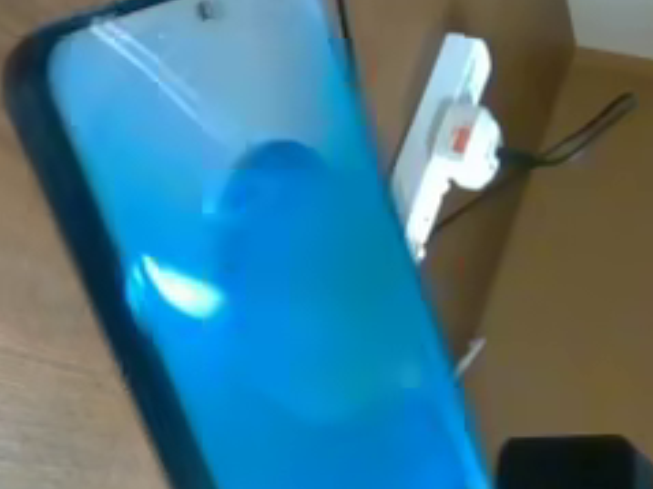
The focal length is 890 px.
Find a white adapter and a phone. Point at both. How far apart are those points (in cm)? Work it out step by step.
White adapter: at (449, 148), depth ≈ 61.5 cm
Phone: at (184, 96), depth ≈ 12.6 cm
Gap in the image plane ≈ 12.5 cm
Depth gap = 61.5 - 12.6 = 48.9 cm
Total distance = √(gap in the image plane² + depth gap²) = √(12.5² + 48.9²) = 50.5 cm
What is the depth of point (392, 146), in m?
0.623
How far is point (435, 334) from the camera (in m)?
0.172
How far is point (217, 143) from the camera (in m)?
0.130
